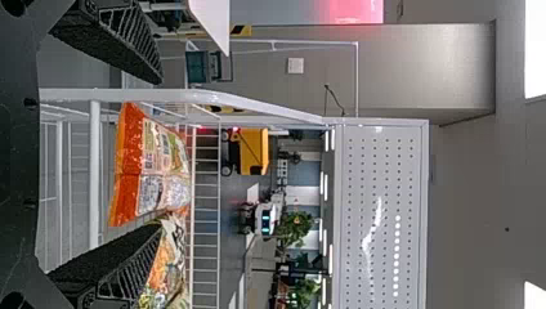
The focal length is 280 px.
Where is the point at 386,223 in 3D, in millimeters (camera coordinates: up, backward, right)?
(-146, -580, 237)

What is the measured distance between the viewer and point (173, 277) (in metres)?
0.489

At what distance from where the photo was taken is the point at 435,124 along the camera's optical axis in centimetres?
278.7

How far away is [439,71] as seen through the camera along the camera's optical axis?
7.033ft

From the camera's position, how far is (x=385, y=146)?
57.8 cm

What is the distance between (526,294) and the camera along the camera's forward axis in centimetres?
177.8

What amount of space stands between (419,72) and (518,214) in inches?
47.10

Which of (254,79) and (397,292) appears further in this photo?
(254,79)

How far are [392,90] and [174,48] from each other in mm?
1733

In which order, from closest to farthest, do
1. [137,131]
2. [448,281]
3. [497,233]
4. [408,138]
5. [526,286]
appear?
[137,131] < [408,138] < [526,286] < [497,233] < [448,281]

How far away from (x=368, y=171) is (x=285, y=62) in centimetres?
184.1

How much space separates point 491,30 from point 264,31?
1.767 metres

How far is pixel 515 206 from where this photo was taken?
1.882 m

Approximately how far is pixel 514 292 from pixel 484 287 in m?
0.315

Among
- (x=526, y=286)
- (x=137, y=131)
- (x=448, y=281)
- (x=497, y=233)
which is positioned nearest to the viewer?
(x=137, y=131)

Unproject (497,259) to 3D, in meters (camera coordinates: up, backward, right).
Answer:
(-0.781, -2.029, 1.651)

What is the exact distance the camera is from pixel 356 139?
580mm

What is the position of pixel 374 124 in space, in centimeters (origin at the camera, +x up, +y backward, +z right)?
(6.1, -58.0, 21.0)

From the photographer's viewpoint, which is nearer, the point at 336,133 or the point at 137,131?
the point at 137,131

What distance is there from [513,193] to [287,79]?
1803 millimetres

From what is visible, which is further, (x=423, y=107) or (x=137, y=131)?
(x=423, y=107)

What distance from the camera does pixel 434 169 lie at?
300.2cm

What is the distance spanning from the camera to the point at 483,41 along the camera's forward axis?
83.95 inches
